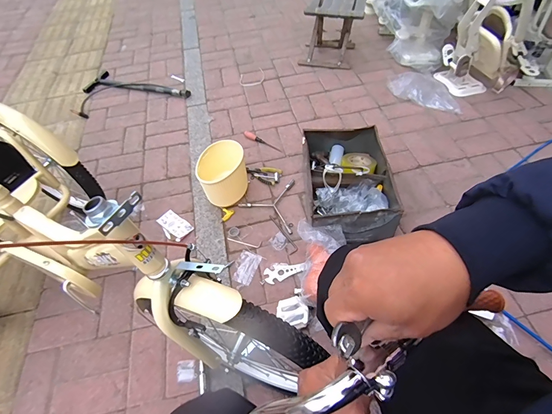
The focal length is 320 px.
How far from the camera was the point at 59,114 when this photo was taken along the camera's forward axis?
4.900 ft

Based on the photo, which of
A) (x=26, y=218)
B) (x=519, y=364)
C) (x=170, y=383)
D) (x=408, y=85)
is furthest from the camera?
(x=408, y=85)

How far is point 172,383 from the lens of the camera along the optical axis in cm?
82.5

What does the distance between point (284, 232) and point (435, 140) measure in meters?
0.754

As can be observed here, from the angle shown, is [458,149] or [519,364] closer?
[519,364]

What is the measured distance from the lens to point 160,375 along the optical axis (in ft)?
2.771

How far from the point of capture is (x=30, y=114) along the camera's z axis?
59.16 inches

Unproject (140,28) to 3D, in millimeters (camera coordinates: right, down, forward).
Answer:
(-836, -1103, 1968)

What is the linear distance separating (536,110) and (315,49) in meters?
1.075

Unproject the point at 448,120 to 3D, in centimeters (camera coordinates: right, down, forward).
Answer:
(73.6, -36.7, 135.8)

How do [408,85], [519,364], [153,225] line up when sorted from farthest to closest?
[408,85] > [153,225] > [519,364]

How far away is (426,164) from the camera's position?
124.8 cm

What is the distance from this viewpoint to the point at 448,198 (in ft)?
3.673

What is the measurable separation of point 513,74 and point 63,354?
201.1 centimetres

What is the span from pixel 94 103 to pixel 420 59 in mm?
1632

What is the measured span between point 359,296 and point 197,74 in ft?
5.567

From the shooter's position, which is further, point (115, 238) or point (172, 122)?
point (172, 122)

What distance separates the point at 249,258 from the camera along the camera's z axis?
104.3 centimetres

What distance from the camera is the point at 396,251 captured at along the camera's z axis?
252 millimetres

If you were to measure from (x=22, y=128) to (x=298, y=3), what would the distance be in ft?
6.147

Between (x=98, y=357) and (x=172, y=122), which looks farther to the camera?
(x=172, y=122)

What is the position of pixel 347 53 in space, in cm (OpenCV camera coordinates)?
(38.1, -82.4, 170.2)

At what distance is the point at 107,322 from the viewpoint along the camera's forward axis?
0.925m
